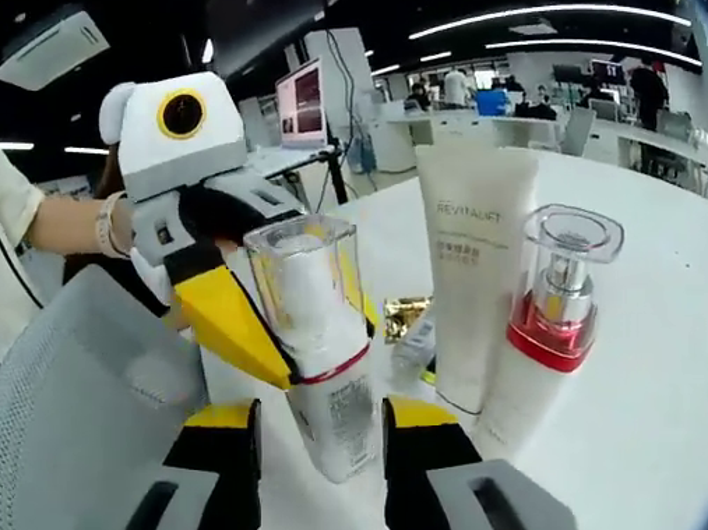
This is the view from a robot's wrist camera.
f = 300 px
Q: Of the spot at (256, 329) and the spot at (426, 41), which lies nearer to the camera?
A: The spot at (256, 329)
Q: How far into the scene is the spot at (384, 138), counting from the camera?
A: 3.431 m
Q: How far away from the viewer does the spot at (407, 74) sit?
A: 4.425 m
